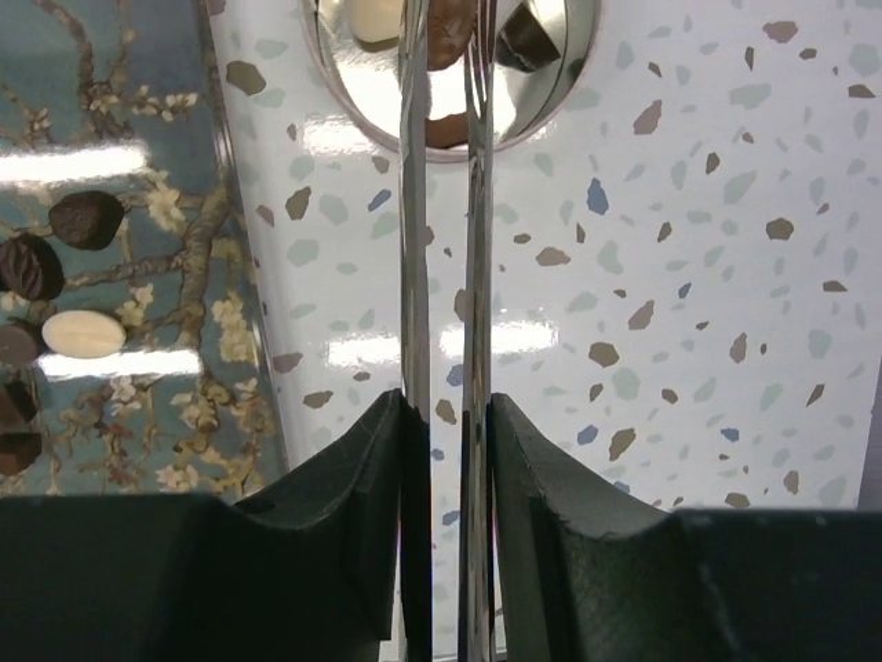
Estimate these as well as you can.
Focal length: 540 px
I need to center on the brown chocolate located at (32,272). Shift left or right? Left
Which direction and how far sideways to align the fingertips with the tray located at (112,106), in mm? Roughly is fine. Left 177 millimetres
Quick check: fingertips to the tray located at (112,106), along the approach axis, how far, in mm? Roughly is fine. 192 millimetres
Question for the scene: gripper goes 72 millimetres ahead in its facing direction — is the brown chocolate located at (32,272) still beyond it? Yes
